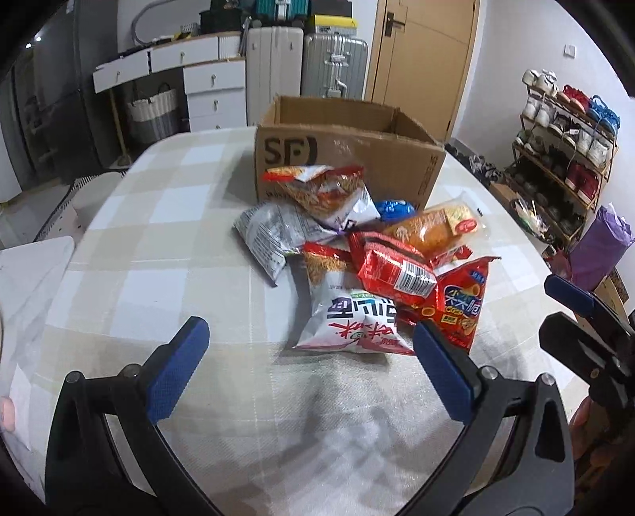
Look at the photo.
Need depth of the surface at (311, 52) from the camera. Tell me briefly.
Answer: From the lens, the surface at (311, 52) is about 1242 millimetres away.
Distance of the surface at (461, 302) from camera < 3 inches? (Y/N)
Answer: N.
